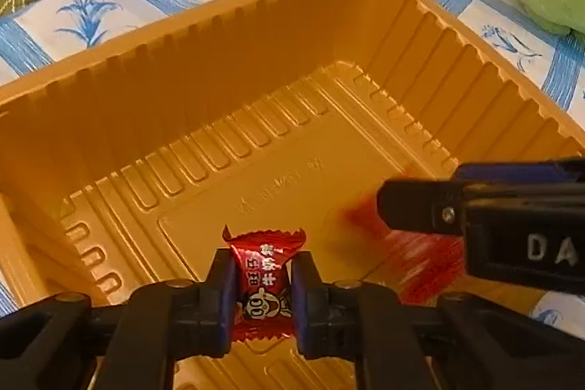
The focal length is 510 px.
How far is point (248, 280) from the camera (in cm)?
14.5
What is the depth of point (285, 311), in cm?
14.3
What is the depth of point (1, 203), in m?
0.17
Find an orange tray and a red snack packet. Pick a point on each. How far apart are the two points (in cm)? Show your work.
Orange tray: at (269, 105), depth ≈ 30.8 cm
Red snack packet: at (265, 252), depth ≈ 14.8 cm
Offset in the image plane ≈ 5.4 cm
Depth offset = 30.8 − 14.8 = 16.0 cm
Distance = √(offset in the image plane² + depth offset²) = √(5.4² + 16.0²) = 16.9 cm
